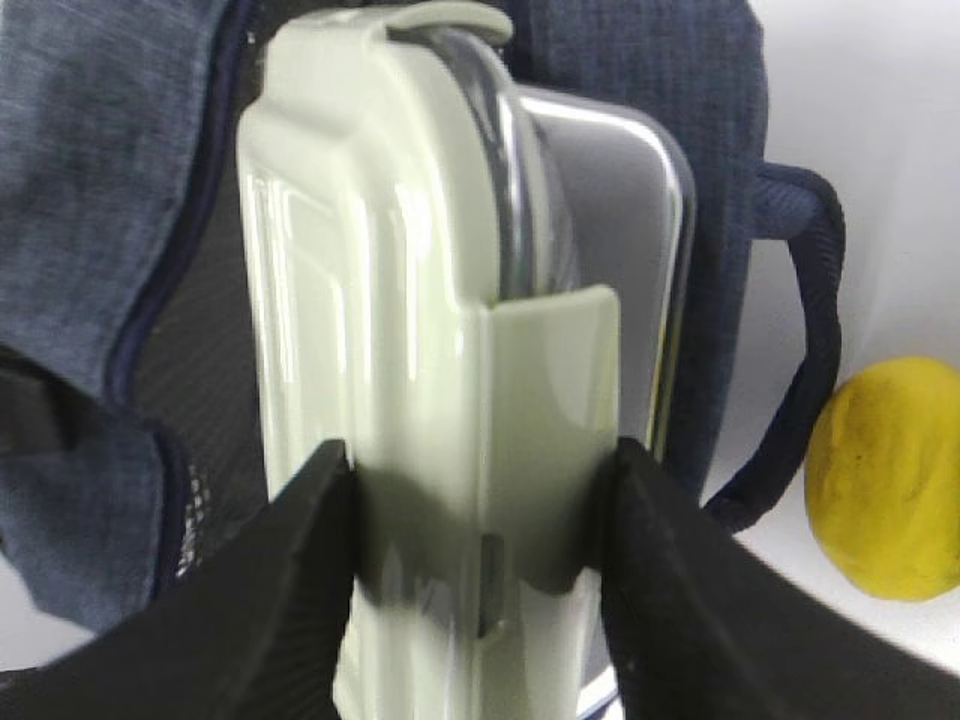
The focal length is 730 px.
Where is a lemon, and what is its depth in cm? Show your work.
Position in the image: (885, 443)
Edge pixels: (882, 363), (882, 597)
Size in pixels = 597 - 363 = 234 px
True size ~ 6.6 cm
Depth = focal length * true size / size in pixels = 730 * 6.6 / 234 = 20.6 cm
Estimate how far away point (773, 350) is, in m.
0.286
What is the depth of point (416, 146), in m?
0.091
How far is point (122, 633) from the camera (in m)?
0.069
